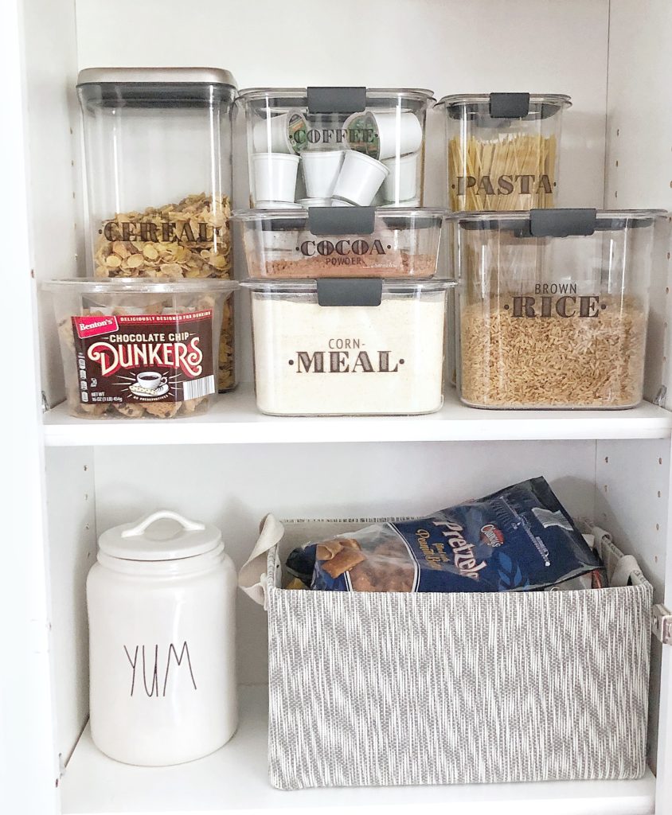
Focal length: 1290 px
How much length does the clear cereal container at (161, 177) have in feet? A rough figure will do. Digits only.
1
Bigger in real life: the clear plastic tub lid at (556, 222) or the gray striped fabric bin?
gray striped fabric bin
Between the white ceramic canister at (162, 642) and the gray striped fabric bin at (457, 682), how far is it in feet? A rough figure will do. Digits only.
1
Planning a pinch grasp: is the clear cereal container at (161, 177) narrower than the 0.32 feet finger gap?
Nope
